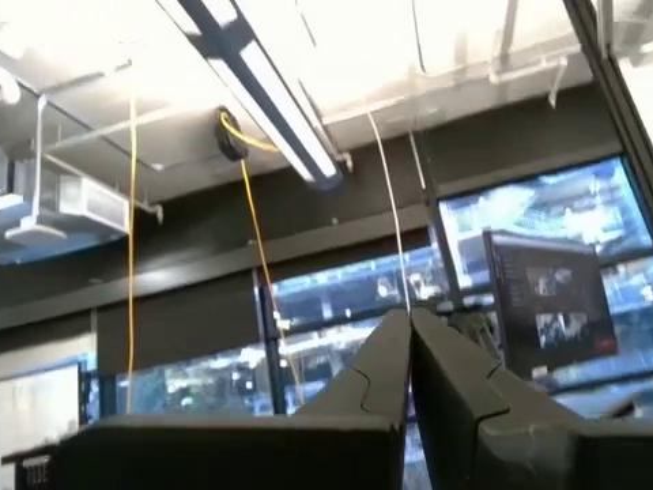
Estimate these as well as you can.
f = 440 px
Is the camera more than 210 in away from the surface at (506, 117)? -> No.
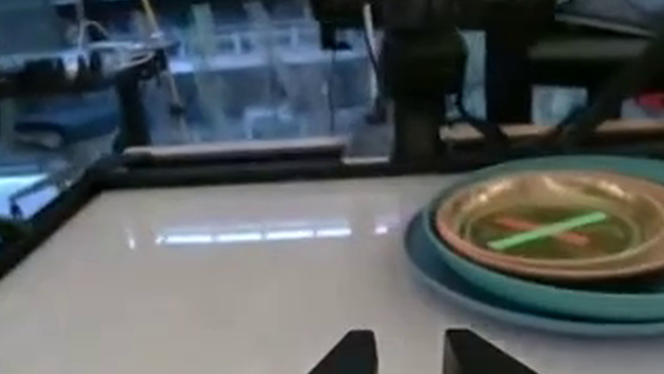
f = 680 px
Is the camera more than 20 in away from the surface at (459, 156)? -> Yes.
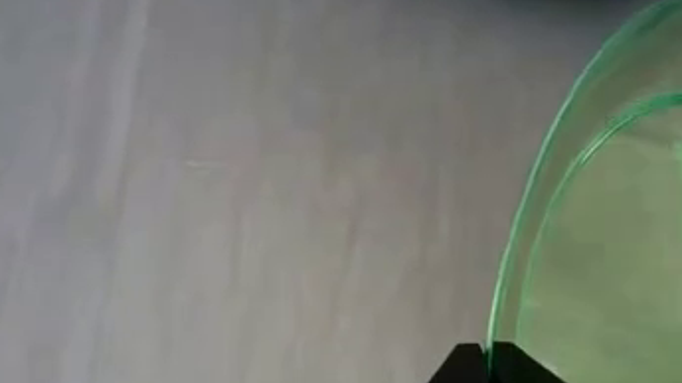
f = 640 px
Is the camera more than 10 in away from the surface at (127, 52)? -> No.
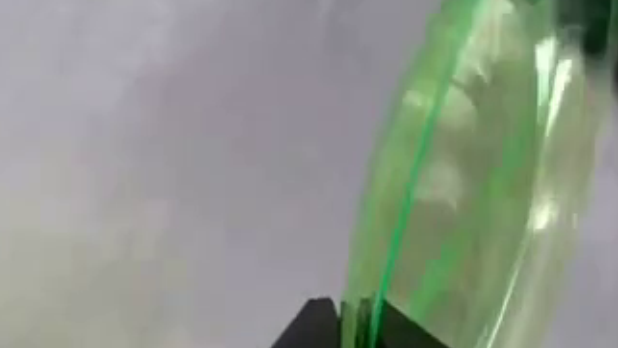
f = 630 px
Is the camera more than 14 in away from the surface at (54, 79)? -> No.
